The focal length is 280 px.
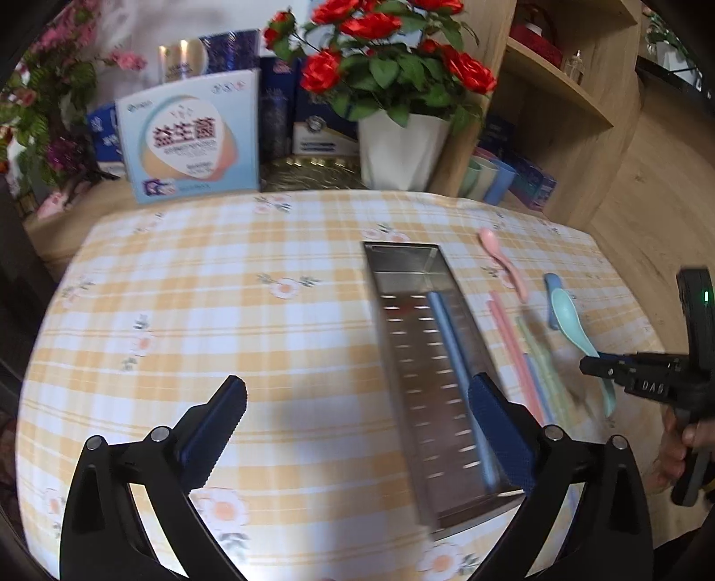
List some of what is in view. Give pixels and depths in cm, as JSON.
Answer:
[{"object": "pink spoon", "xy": [505, 259], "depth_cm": 37.2}, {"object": "teal spoon", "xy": [576, 322], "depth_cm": 21.7}, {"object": "long steel tray", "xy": [402, 340], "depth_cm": 27.0}, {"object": "blue spoon", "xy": [553, 295], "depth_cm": 23.1}]

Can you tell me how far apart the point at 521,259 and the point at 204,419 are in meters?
0.490

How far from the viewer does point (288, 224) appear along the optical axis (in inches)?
14.58

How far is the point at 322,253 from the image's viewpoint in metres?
0.339

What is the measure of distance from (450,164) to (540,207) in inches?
16.69

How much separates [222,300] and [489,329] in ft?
0.995

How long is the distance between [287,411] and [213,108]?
1.529ft

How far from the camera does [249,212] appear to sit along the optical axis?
37.9cm

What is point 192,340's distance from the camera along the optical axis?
232 mm

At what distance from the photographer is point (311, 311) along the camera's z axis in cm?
27.8

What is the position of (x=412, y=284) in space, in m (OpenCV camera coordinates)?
(0.068, -0.016, 0.326)

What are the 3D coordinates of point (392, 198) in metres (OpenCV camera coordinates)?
(0.064, -0.170, 0.450)

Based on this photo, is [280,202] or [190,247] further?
[280,202]

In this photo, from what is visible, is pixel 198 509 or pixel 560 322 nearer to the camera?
pixel 198 509

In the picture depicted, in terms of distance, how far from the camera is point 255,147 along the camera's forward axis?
0.420m

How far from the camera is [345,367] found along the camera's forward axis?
242mm

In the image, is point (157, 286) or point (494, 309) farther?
point (494, 309)

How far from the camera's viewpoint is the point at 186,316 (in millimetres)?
248
